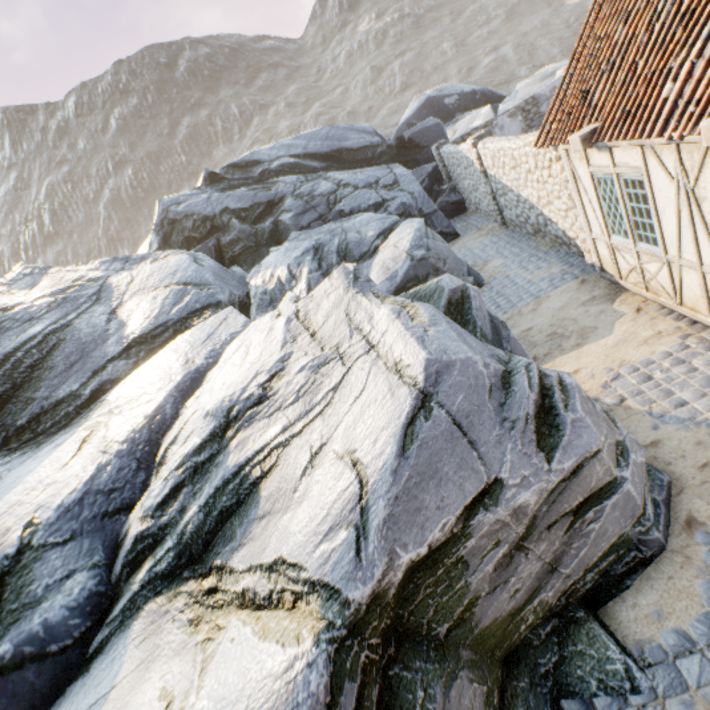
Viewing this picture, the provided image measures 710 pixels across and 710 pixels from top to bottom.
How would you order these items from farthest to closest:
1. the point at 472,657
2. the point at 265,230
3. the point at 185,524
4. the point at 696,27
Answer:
the point at 265,230, the point at 696,27, the point at 185,524, the point at 472,657

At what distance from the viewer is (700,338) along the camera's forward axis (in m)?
6.32

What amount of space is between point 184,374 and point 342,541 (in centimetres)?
525

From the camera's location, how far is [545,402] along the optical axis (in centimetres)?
359

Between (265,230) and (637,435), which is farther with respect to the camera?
(265,230)

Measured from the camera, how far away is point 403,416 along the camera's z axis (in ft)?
11.1

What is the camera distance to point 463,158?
54.1ft

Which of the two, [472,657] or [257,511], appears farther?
[257,511]

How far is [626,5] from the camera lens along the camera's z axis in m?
6.89

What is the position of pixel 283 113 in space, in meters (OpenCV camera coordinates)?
(-12.33, -42.18, 74.60)

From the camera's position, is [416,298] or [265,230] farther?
[265,230]

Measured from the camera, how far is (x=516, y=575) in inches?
133

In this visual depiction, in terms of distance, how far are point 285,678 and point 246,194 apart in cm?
1877

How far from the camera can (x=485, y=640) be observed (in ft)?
11.2

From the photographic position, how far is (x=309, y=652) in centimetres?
263

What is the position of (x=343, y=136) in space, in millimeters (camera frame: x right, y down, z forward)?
(-553, -11231, 21868)

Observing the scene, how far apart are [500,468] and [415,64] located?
74.8 meters

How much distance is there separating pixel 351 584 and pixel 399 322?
8.04 ft

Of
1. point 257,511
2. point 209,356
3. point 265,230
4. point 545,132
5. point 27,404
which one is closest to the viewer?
point 257,511

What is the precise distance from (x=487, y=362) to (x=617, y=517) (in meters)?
1.87

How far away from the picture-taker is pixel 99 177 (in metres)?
79.7

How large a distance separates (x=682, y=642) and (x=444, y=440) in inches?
111

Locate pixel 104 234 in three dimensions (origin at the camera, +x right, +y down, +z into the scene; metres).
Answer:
(-43.53, -20.98, 74.72)
